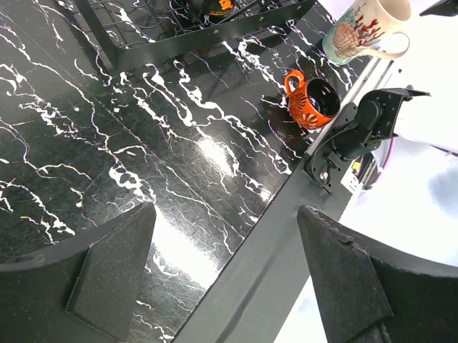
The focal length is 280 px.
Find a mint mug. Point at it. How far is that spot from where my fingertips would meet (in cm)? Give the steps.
Where the fingertips would meet: at (226, 210), depth: about 14.9 cm
Mint mug: at (369, 21), depth: about 47.3 cm
Ahead = object depth - fingertip depth = 47.3 - 14.9 = 32.4 cm
Right of the fingertips: about 24.1 cm
Down from the fingertips: about -28.2 cm
Straight-line distance = sqrt(ahead^2 + right^2 + down^2) = sqrt(32.4^2 + 24.1^2 + (-28.2)^2) = 49.3 cm
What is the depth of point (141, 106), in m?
0.40
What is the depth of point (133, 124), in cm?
38.9
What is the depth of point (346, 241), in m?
0.09
